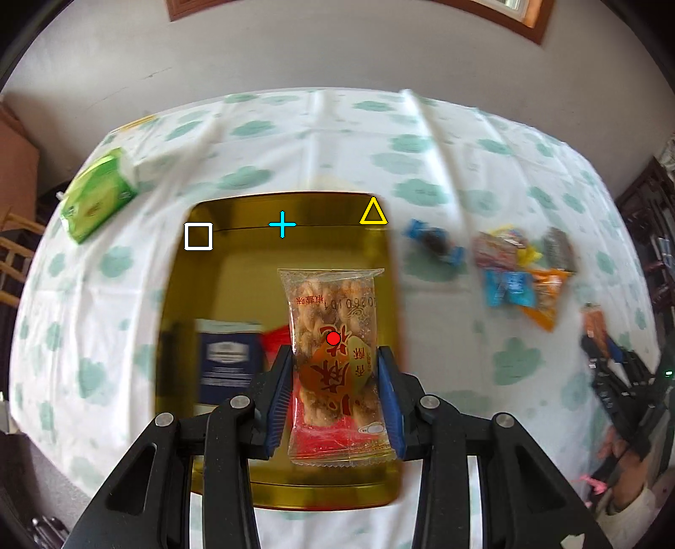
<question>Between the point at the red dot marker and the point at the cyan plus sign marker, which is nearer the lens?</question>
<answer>The point at the red dot marker.</answer>
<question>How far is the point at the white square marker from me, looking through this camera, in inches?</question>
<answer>9 inches.</answer>
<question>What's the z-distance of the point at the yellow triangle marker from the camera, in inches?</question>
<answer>9 inches.</answer>
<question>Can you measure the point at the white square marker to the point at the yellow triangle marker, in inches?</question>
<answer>7 inches.</answer>
